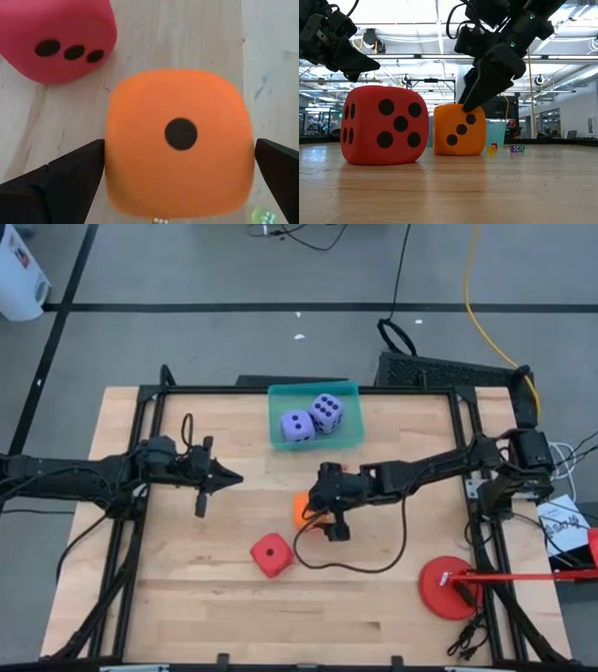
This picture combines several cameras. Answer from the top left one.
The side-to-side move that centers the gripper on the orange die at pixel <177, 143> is 2 millimetres to the left.
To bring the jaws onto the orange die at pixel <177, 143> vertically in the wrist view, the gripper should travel 7 millimetres up.
